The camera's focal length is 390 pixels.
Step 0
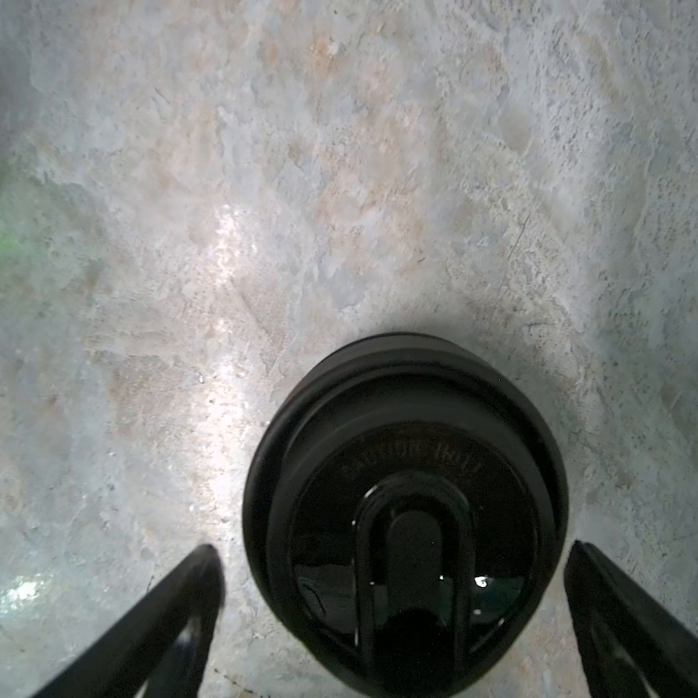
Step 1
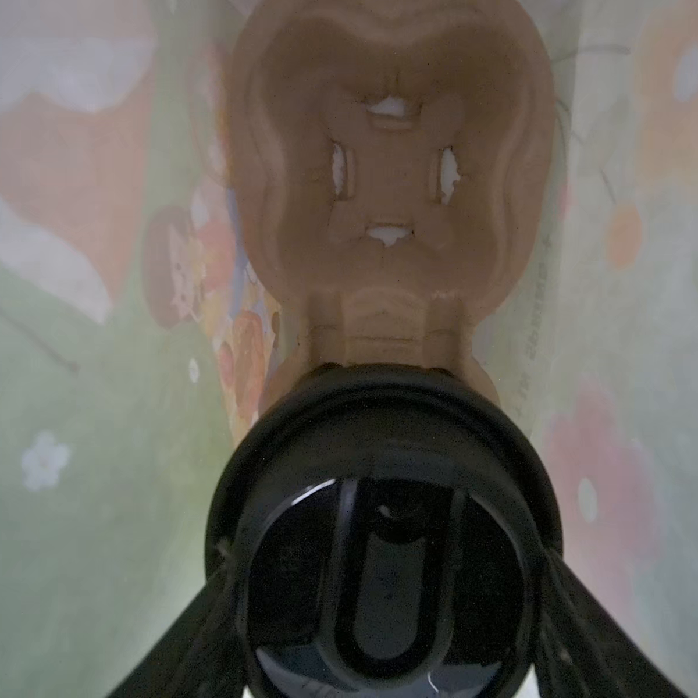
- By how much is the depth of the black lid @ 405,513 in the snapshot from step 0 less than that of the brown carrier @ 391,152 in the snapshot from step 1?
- 2.2 in.
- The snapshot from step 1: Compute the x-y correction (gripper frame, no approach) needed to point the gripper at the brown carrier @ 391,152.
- Right by 0.1 in and up by 3.2 in.
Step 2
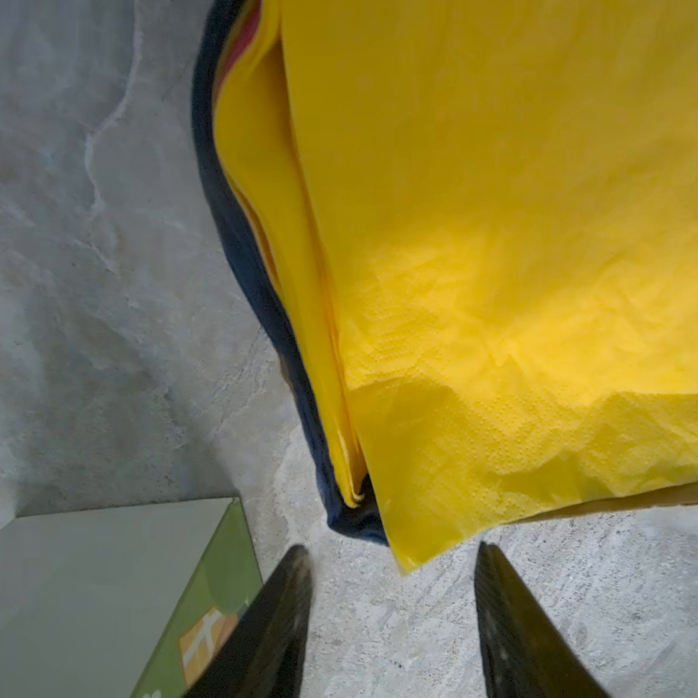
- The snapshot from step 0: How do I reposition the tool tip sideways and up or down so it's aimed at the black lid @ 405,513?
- Right by 0.2 in and up by 0.4 in.
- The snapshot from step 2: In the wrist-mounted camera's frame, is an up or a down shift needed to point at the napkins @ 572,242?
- Up.
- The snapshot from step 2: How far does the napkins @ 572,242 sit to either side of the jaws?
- Right by 2.1 in.
